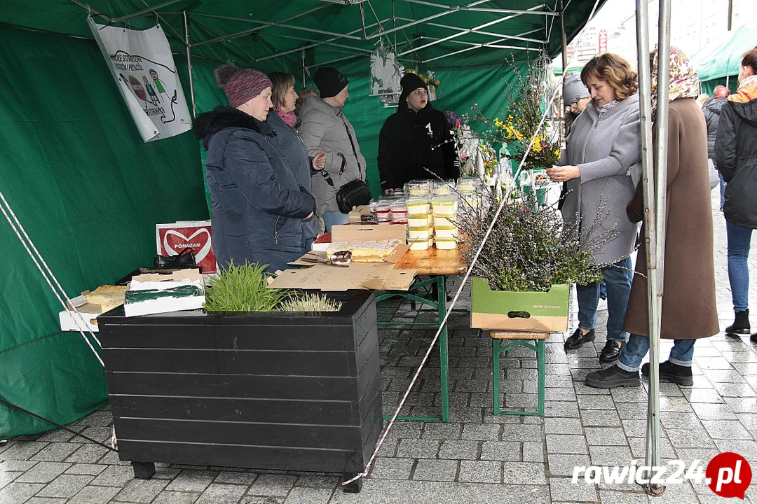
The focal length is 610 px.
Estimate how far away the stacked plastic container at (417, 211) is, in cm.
341.6
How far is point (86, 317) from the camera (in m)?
3.311
